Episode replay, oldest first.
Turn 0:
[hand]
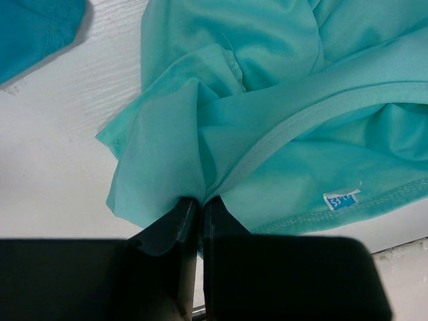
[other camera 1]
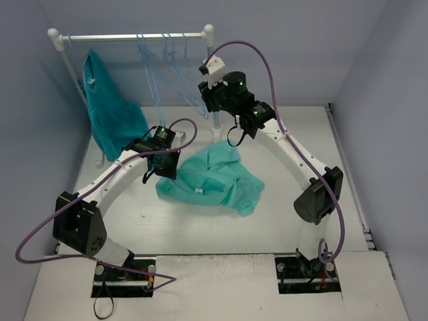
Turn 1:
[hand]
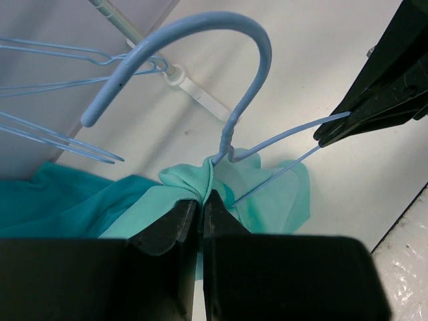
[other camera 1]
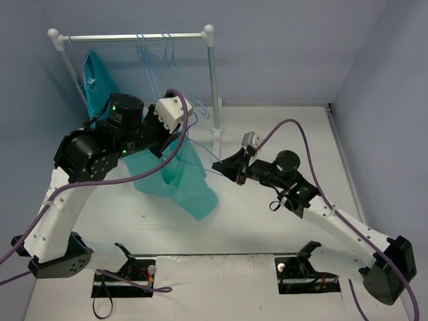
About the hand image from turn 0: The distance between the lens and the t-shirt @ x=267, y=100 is 17.3 cm.
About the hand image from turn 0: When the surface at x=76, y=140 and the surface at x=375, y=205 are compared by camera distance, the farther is the surface at x=76, y=140.
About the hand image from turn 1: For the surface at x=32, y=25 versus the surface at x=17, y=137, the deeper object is the surface at x=17, y=137.
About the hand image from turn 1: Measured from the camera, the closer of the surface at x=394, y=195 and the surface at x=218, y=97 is the surface at x=394, y=195.
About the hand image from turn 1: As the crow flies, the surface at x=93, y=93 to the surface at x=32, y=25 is 21.8 cm.
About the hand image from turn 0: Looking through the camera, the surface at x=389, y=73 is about 17.5 cm away.
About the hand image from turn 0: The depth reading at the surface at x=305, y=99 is 17.0 cm.
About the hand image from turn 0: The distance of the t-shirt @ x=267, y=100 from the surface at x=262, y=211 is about 8.1 cm.
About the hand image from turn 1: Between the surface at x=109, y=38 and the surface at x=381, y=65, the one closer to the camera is the surface at x=381, y=65.
